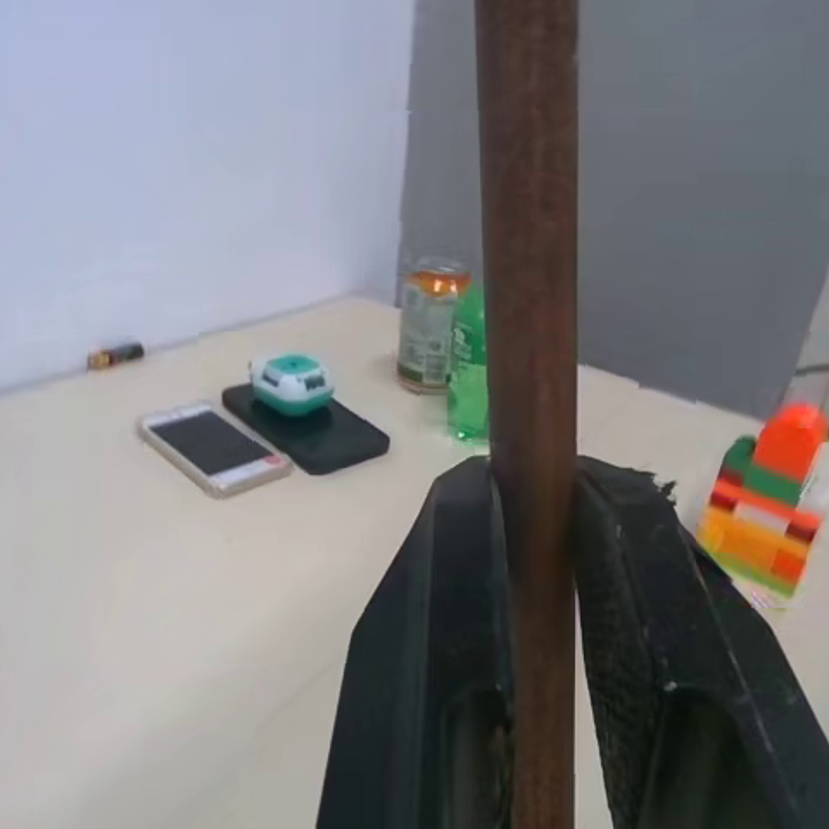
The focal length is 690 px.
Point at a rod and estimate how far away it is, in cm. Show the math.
Pixel: (527, 259)
Edges: (491, 414), (575, 414)
Size in pixels = 575 − 491 = 84 px
Real size ≈ 1.1 cm
Depth = focal length × real size / size in pixels = 690 × 1.1 / 84 = 9.0 cm
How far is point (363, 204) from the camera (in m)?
0.831
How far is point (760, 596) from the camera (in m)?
0.408
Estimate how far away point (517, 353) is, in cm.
8.9
